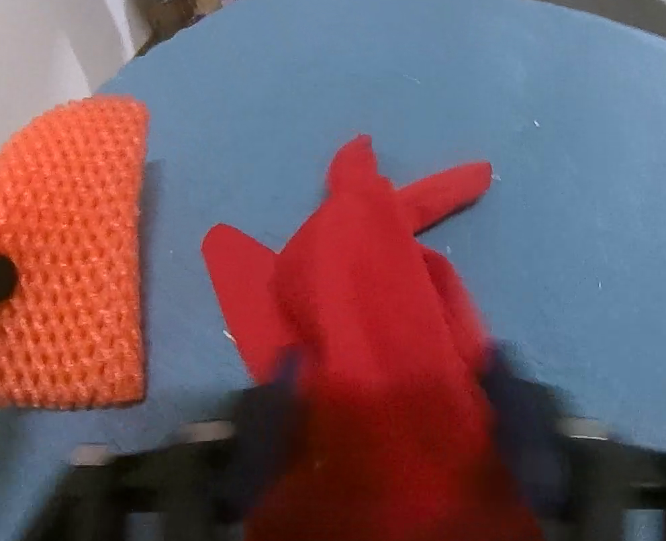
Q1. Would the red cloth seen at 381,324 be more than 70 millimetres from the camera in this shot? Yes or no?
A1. Yes

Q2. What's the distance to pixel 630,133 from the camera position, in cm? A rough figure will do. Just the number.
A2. 16

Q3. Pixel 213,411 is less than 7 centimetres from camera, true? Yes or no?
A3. No

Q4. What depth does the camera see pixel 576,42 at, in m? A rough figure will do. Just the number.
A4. 0.22

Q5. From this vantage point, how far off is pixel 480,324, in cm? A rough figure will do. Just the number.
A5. 12

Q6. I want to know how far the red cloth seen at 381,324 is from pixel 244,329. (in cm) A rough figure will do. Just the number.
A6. 5

